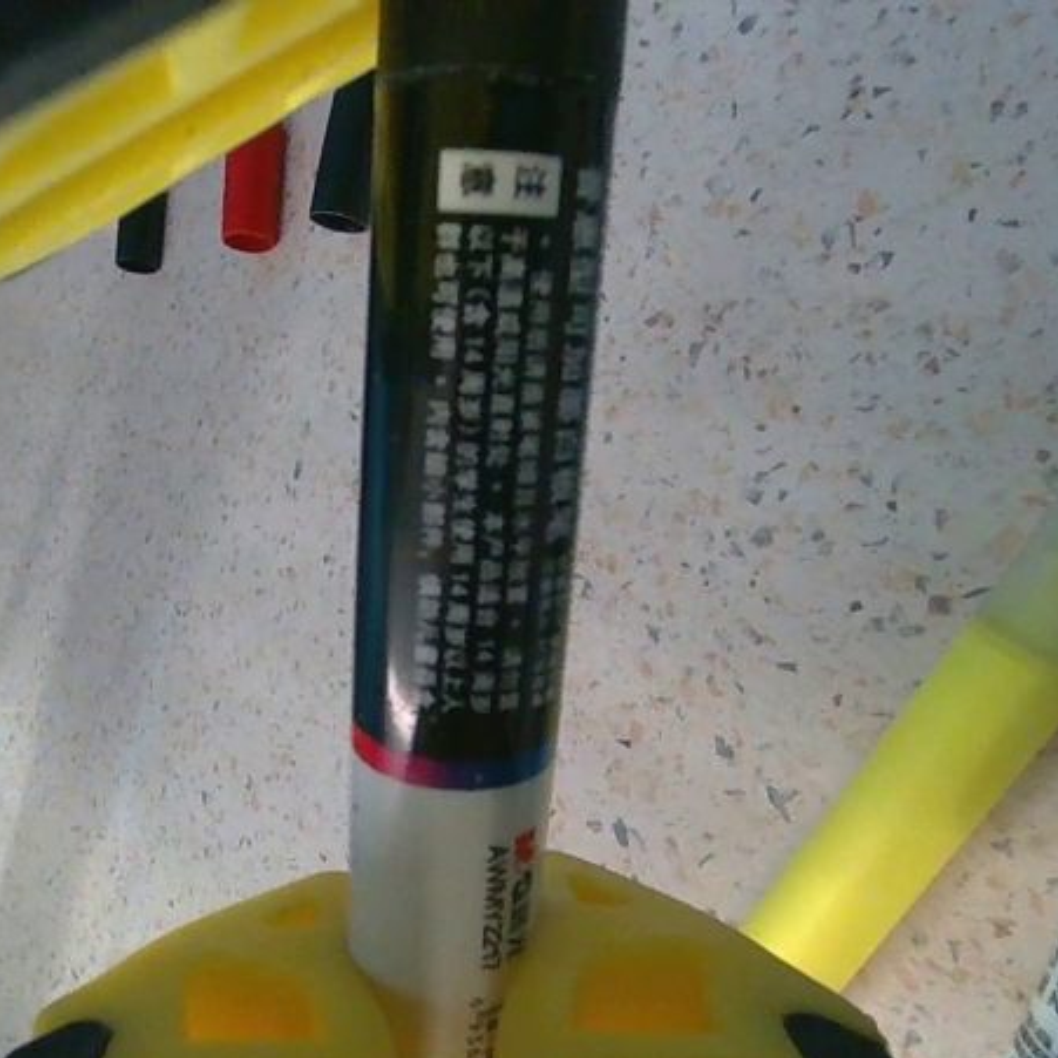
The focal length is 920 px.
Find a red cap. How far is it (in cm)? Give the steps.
Location: (256, 165)
Edge pixels: (226, 186), (282, 190)
Size in the image = sqrt((282 - 226)^2 + (190 - 186)^2) = 56 px
True size ≈ 1.6 cm
Depth = focal length * true size / size in the image = 920 * 1.6 / 56 = 26.3 cm
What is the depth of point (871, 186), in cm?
14.0
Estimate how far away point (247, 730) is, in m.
0.266
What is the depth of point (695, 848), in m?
0.154
